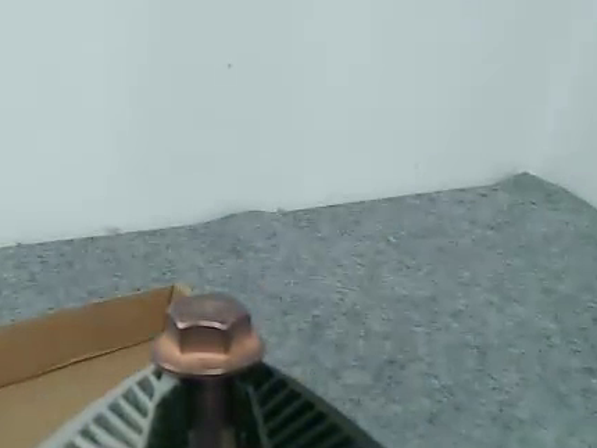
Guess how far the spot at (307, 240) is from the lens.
About 52.3cm

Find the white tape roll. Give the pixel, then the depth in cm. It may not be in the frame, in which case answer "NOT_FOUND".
NOT_FOUND

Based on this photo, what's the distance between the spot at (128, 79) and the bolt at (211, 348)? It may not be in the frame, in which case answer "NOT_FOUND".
About 38.4cm

